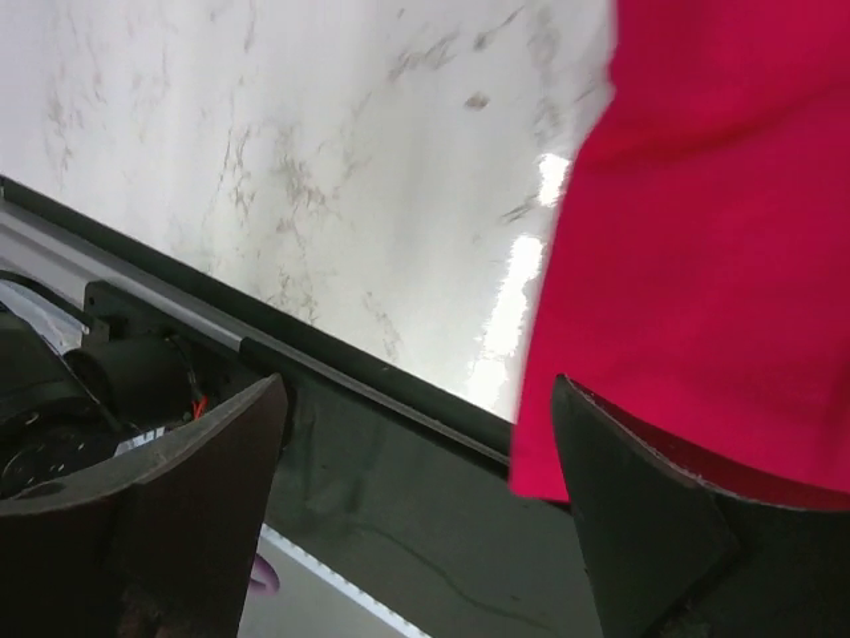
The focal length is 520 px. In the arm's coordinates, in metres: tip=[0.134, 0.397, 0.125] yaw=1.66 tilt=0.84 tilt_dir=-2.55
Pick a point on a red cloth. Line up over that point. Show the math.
Red cloth: pixel (695, 299)
Going straight down, the gripper lands at: (528, 332)
Offset right in the image ≈ 0.069 m
Offset up in the image ≈ 0.020 m
Image right, in the arm's axes = (cos(yaw), sin(yaw)) = (cos(1.66), sin(1.66)) = (-0.089, 0.996)
Image up, in the arm's axes = (-sin(yaw), cos(yaw)) = (-0.996, -0.089)
Move = offset right × image right + offset up × image up = 0.069 × (-0.089, 0.996) + 0.020 × (-0.996, -0.089) = (-0.026, 0.067) m
Goal = tip + move = (0.134, 0.397) + (-0.026, 0.067) = (0.108, 0.464) m
Length of the move = √((-0.026)² + 0.067²) = 0.072 m
Lined up before moving (within 0.02 m)? 0.072 ≥ 0.02, so no
